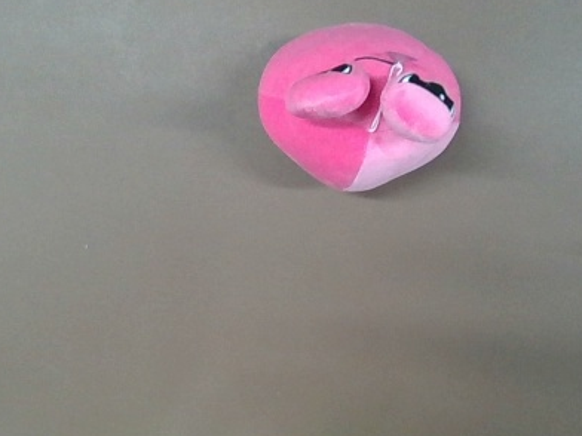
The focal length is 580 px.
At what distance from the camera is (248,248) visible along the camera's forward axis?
639 mm

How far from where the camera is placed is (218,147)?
0.623 metres

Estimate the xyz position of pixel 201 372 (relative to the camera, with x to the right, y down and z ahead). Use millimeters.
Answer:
(-106, 184, 665)

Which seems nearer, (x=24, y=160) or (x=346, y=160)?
(x=346, y=160)

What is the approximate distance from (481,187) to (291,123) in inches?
9.52

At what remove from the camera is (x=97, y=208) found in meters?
0.640

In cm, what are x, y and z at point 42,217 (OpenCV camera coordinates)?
(-28.2, -0.1, 64.6)

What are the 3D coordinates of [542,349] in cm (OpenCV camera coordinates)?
(28.2, 14.8, 64.0)

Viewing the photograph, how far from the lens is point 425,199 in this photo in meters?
0.622

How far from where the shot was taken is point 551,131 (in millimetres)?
606

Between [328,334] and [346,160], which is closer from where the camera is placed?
[346,160]

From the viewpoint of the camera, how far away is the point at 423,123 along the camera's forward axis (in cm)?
41.6

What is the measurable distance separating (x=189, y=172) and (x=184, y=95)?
0.080m

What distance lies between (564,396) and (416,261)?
0.236 meters

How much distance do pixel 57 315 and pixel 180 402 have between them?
0.180 m

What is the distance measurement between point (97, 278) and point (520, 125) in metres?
0.489

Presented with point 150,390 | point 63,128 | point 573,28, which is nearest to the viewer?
point 573,28

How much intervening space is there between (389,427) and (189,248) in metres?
0.315

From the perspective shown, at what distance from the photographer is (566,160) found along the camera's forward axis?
609 mm

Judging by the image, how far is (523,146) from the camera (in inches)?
23.98

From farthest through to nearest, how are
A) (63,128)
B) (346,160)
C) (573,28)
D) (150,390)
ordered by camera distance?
(150,390) > (63,128) > (573,28) > (346,160)

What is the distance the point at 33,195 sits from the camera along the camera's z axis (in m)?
0.642
